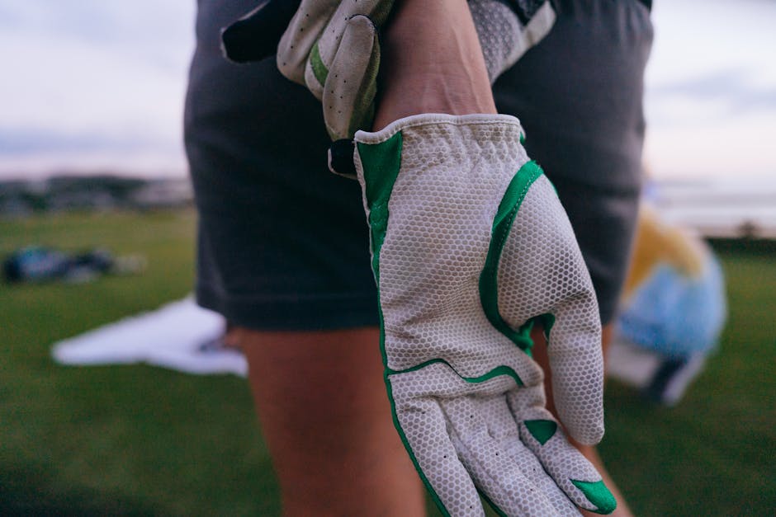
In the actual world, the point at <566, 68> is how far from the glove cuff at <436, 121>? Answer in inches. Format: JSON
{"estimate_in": 5.6}
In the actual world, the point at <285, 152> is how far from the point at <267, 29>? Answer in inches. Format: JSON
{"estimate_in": 3.0}
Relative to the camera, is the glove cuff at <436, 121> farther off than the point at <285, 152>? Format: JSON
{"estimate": false}
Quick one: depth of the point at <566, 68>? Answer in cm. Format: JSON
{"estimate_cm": 43.6}
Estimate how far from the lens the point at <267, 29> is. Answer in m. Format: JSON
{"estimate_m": 0.383}
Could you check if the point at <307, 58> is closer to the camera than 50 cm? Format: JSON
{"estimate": true}
